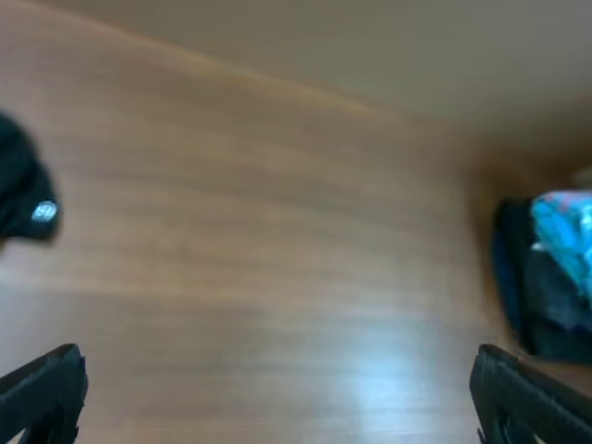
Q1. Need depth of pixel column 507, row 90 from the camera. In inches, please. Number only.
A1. 27.1

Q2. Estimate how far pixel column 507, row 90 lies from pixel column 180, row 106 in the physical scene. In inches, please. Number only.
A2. 21.3

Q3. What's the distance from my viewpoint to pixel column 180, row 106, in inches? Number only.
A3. 22.1

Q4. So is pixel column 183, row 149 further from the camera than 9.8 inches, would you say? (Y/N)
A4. Y

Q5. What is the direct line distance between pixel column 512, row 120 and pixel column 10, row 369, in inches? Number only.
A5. 33.8

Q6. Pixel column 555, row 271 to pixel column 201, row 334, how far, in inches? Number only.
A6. 22.5

